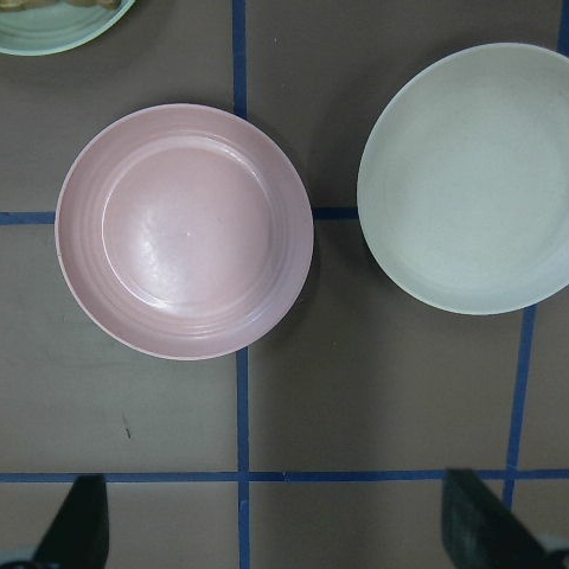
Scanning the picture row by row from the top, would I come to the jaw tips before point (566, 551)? yes
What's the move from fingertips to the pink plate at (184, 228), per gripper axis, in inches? 2.0 left; 2.8 up; 11.7 forward
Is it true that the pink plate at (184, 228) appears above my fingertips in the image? yes
